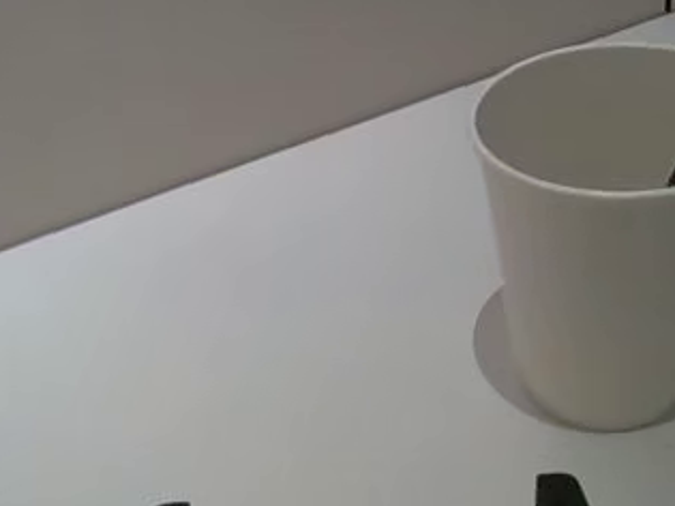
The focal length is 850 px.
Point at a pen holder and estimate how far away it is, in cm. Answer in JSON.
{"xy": [616, 256], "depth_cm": 23.8}
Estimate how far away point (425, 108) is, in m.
0.483
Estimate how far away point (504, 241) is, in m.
0.268
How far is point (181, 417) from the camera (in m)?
0.332
